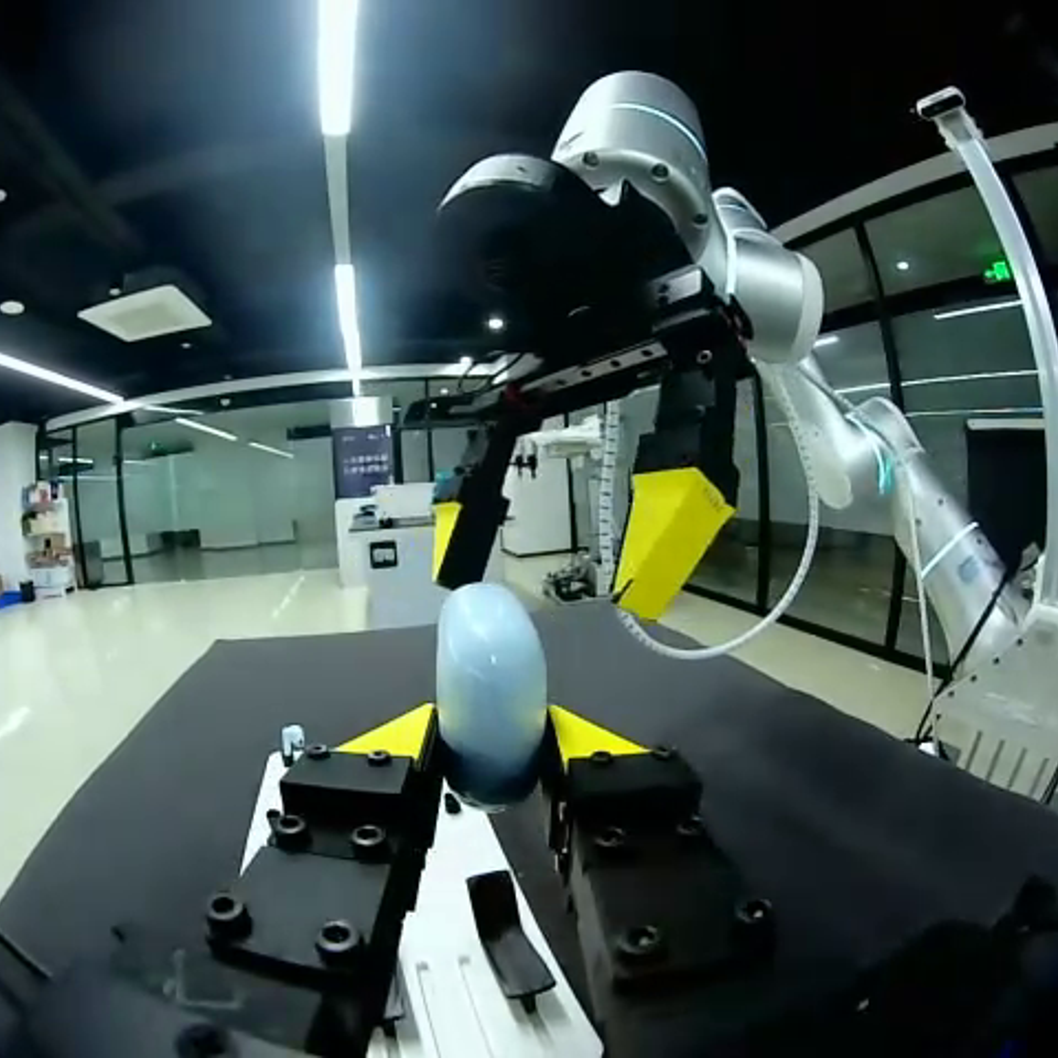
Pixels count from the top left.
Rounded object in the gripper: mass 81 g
Check whether the item near [494, 691] measures more than 1.3 centimetres from side to side. Reply YES or NO.

YES

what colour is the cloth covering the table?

black or very dark grey

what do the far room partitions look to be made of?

They look like glass panels in dark frames.

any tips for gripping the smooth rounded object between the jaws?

grip gently but firmly so it doesn't slip

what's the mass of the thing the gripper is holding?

It's listed as 81 g.

